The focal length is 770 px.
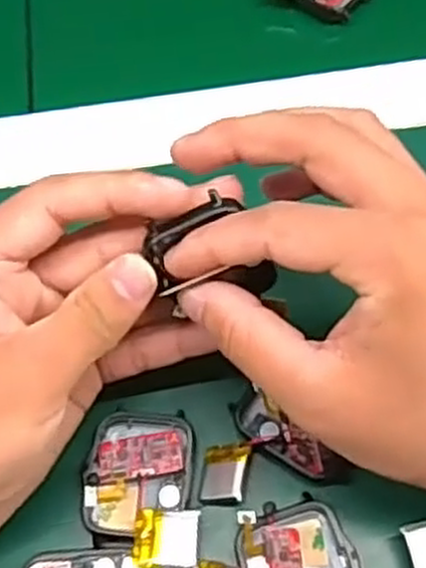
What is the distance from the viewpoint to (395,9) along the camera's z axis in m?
1.04

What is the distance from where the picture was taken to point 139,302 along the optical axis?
0.840 ft

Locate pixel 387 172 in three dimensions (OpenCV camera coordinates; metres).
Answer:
(0.053, -0.034, 0.231)

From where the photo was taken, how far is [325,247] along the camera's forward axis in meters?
0.22

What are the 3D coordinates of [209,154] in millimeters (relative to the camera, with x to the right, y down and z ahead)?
(-1, -43, 252)

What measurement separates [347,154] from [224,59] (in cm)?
73.4

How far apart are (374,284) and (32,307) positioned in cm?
11.7

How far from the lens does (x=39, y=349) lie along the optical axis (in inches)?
9.56

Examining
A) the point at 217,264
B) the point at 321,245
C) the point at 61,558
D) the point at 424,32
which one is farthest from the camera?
the point at 424,32

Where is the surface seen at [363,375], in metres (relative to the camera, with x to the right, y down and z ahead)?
(0.043, 0.026, 0.223)

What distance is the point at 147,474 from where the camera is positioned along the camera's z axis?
0.29m

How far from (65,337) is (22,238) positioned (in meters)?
0.03

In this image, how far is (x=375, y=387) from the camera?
0.22 metres

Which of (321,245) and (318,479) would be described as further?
(318,479)

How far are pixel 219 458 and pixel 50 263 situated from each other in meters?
0.10

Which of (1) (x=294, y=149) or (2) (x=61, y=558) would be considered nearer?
(1) (x=294, y=149)

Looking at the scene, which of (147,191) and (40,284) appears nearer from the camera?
(147,191)

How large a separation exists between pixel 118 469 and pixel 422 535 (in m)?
0.11

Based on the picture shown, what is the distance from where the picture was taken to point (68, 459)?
295mm

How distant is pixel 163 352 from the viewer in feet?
0.93

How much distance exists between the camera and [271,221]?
0.746 feet

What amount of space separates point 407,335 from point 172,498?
0.12m

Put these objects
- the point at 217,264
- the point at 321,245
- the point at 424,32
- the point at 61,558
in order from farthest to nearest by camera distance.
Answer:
the point at 424,32 → the point at 61,558 → the point at 217,264 → the point at 321,245
